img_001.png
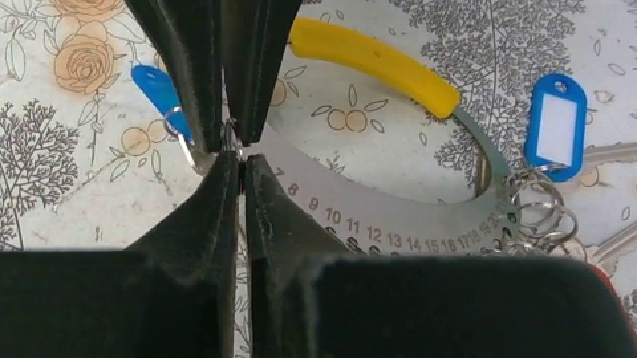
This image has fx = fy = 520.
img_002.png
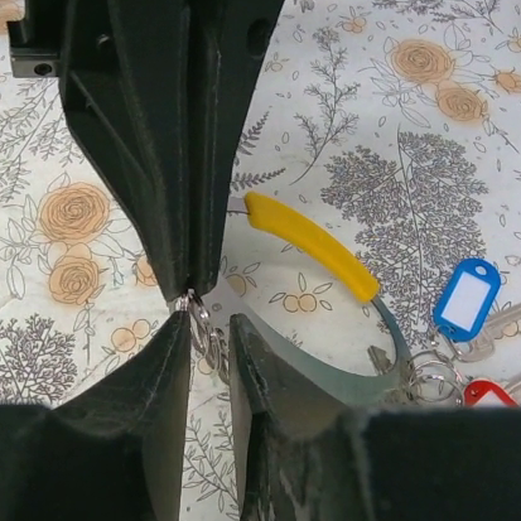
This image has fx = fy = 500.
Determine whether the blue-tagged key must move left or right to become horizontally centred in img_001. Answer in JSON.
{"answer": "left"}
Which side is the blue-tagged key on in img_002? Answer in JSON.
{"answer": "right"}
